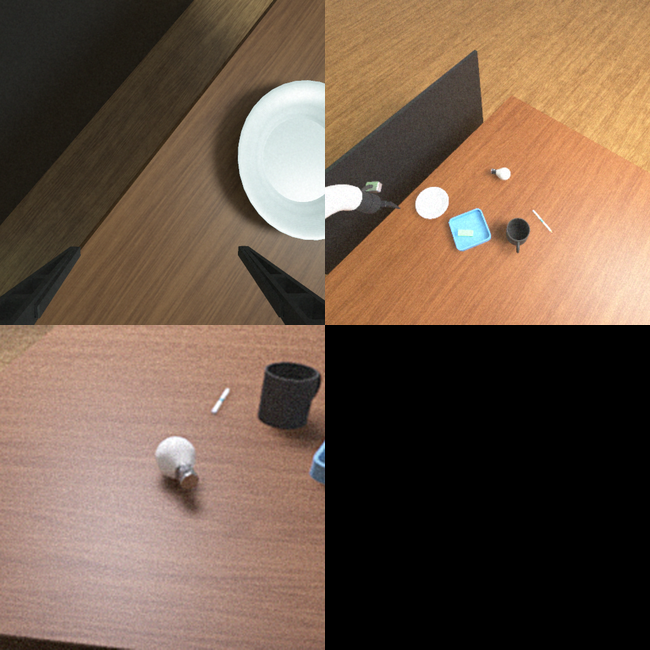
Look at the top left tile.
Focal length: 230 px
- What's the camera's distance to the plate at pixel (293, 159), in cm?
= 21.8
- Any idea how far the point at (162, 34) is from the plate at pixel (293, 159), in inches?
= 35.6
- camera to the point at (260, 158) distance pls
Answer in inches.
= 8.3
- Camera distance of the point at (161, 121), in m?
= 0.931
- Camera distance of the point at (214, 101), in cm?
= 21.3
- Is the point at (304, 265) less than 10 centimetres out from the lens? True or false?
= false
